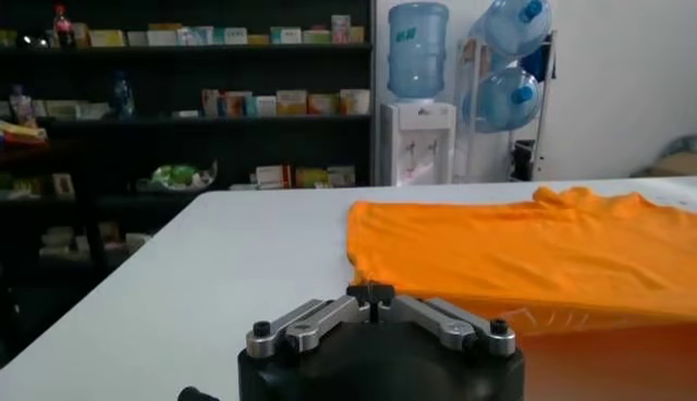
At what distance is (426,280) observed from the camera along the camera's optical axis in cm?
39.4

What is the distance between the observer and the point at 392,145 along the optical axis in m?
1.60

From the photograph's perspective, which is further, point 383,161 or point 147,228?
point 147,228

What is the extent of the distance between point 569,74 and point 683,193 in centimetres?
154.0

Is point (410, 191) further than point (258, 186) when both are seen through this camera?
No

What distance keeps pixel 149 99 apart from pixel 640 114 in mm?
2668

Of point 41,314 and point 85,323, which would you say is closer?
point 85,323

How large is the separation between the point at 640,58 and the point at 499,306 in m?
2.29

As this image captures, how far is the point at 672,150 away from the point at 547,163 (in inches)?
29.50

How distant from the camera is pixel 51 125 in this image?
5.219 feet

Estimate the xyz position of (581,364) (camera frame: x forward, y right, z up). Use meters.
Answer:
(0.276, 0.180, -0.123)

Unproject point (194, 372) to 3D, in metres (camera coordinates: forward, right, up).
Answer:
(0.278, -0.120, -0.129)

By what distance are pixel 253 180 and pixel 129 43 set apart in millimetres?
833

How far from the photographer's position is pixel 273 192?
2.348ft

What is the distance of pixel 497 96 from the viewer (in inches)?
61.91

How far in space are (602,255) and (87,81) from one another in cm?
220.5

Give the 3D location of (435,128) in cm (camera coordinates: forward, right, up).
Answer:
(157.7, 37.9, 34.3)

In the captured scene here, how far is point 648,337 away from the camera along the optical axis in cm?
30.3

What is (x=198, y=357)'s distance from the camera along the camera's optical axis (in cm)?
29.3

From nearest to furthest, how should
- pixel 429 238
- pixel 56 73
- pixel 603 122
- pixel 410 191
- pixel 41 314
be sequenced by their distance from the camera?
pixel 429 238 → pixel 410 191 → pixel 41 314 → pixel 56 73 → pixel 603 122

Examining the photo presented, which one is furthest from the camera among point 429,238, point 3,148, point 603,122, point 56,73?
point 603,122

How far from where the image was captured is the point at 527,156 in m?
1.82

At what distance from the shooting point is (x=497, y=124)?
1618mm
